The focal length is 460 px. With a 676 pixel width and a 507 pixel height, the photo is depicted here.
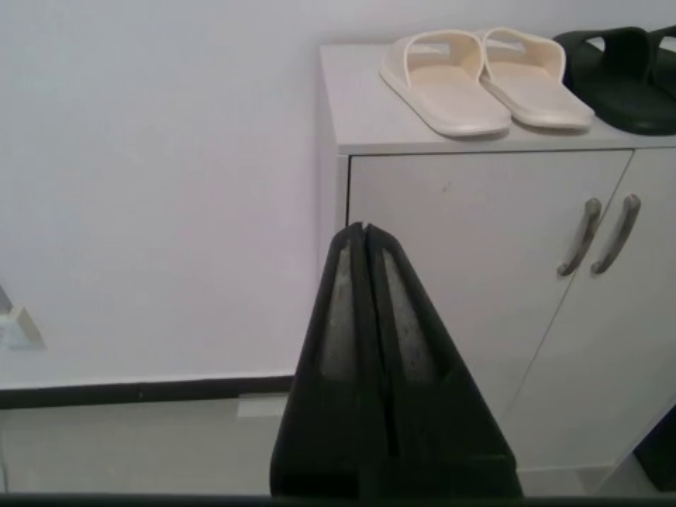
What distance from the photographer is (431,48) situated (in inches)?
18.63

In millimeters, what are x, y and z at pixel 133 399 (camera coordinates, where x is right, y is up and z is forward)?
(-473, -336, 1034)

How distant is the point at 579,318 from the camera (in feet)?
1.868

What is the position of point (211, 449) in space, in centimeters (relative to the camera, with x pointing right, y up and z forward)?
(-27.8, -43.2, 99.0)

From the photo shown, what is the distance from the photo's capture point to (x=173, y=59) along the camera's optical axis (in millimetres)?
605

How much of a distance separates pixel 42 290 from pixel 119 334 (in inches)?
6.51

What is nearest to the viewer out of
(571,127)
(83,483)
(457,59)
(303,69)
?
(571,127)

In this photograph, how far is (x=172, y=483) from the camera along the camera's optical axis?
0.929m

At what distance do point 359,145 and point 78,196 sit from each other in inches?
21.32

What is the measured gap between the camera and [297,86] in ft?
2.110

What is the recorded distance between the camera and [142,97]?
0.630m

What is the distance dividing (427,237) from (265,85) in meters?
0.344

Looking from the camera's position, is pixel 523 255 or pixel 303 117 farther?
pixel 303 117

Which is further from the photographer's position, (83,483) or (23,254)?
(83,483)

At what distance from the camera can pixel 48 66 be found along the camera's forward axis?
590mm

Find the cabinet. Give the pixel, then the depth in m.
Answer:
[483,268], 0.495 m

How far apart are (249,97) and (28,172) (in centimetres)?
35.7

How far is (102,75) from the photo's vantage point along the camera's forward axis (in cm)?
60.5
